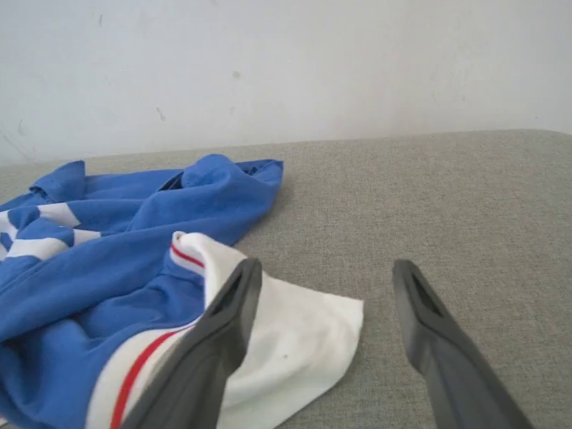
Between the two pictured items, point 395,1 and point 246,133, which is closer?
point 395,1

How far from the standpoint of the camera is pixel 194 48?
485 millimetres

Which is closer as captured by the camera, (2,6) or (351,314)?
(351,314)

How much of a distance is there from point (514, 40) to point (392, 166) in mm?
258

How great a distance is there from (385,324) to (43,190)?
0.307 metres

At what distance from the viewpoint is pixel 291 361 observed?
17.3 cm

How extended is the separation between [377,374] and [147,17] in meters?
0.491

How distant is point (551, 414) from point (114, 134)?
0.626 metres

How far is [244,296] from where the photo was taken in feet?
0.316

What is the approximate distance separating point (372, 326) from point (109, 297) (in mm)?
165

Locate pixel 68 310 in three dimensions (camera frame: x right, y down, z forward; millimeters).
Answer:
(-126, 56, 210)

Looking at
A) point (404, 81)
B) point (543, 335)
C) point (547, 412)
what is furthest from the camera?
point (404, 81)

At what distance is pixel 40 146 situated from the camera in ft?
1.995

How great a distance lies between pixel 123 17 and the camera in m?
0.473

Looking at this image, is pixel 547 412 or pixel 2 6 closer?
pixel 547 412

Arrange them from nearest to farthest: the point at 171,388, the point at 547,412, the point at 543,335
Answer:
the point at 171,388, the point at 547,412, the point at 543,335

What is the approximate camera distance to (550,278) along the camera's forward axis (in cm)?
21.1

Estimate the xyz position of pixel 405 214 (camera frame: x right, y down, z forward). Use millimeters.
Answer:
(102, -1, 288)

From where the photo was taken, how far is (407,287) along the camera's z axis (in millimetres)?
96

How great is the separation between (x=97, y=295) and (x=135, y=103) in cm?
39.6

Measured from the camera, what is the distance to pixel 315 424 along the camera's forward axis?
170 mm

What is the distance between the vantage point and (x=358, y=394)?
0.176 metres

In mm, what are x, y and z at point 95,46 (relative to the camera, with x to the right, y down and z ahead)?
(-244, -216, 499)
